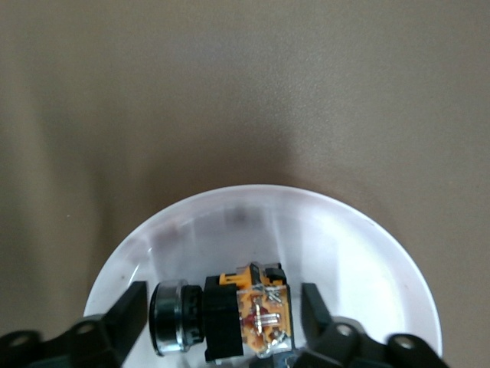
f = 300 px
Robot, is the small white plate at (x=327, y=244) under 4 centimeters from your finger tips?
no
